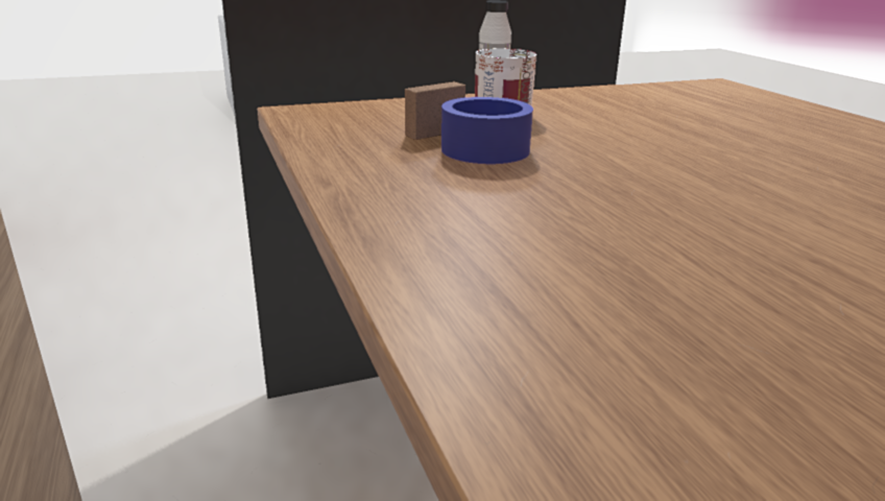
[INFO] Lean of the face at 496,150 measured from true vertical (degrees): 0
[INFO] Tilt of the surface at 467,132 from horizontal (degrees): 90
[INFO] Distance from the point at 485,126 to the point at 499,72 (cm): 18
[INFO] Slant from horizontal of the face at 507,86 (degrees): 89
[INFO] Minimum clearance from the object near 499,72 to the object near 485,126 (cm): 8
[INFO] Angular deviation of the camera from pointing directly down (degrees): 65
